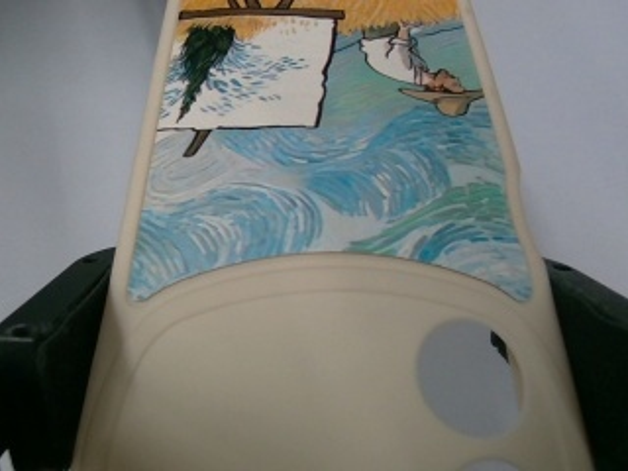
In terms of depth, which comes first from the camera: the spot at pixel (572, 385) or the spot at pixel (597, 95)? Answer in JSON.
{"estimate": "spot at pixel (572, 385)"}
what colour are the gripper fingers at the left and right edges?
The gripper fingers are black.
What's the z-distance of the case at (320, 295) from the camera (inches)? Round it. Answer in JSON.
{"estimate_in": 3}
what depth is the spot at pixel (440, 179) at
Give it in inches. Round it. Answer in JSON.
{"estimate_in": 3}
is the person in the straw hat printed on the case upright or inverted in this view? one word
Inverted
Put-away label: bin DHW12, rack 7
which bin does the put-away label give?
Bin DHW12
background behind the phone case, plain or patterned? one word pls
Plain
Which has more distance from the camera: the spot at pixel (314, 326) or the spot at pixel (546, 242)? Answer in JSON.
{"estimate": "spot at pixel (546, 242)"}
